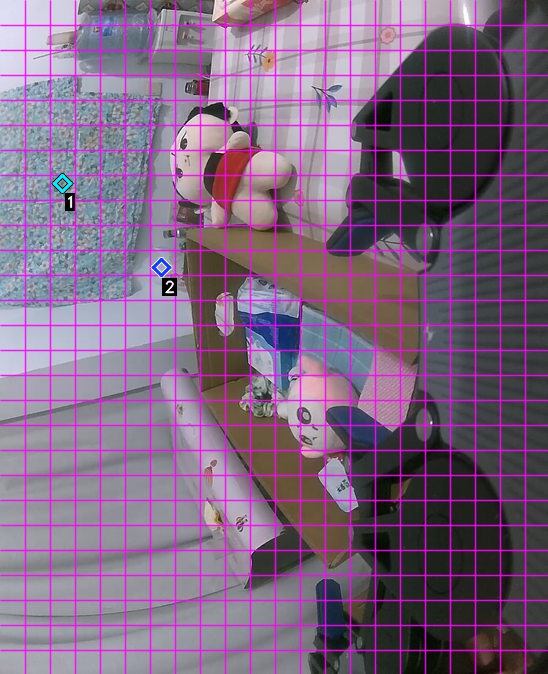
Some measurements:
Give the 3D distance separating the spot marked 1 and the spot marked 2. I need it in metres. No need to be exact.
0.8
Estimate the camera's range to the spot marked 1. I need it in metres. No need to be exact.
1.2
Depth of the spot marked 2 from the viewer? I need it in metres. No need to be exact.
1.7
